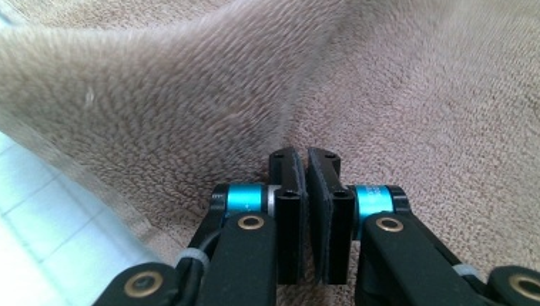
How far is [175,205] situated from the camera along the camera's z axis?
0.094m

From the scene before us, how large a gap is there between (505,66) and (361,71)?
0.084m

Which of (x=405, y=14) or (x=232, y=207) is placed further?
(x=405, y=14)

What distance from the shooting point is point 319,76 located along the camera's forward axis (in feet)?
0.440

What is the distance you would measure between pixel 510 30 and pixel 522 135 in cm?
8.1

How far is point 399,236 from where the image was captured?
65 mm

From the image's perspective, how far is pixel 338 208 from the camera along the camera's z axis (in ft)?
0.248

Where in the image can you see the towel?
(398, 96)

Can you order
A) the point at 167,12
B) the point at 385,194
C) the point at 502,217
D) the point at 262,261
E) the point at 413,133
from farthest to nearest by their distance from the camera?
the point at 167,12 > the point at 413,133 > the point at 502,217 > the point at 385,194 > the point at 262,261

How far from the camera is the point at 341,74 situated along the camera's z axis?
0.454 ft

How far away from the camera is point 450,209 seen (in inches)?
4.07

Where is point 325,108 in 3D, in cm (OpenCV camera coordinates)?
(2.2, -1.8, 12.6)

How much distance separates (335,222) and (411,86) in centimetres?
9.8

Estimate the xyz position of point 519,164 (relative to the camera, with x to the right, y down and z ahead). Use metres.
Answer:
(0.098, 0.004, 0.119)

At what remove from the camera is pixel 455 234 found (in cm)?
9.8

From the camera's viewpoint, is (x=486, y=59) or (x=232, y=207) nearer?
(x=232, y=207)

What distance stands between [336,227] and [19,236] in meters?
0.106

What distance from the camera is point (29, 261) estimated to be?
0.101 metres
